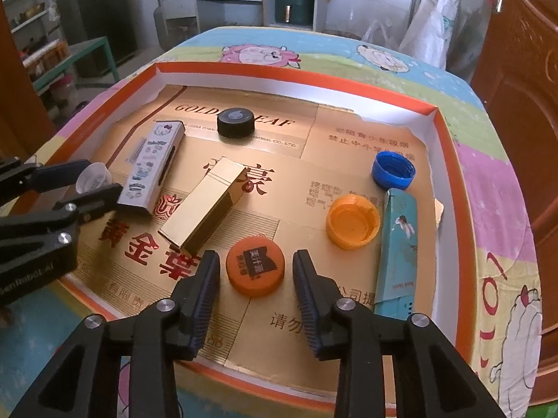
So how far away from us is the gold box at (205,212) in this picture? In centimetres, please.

approximately 12.9 cm

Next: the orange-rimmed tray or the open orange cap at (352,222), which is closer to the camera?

the open orange cap

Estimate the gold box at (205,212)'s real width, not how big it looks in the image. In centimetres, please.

approximately 2.3 cm

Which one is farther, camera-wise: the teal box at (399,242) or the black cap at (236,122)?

the black cap

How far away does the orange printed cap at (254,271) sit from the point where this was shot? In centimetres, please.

approximately 11.5 cm

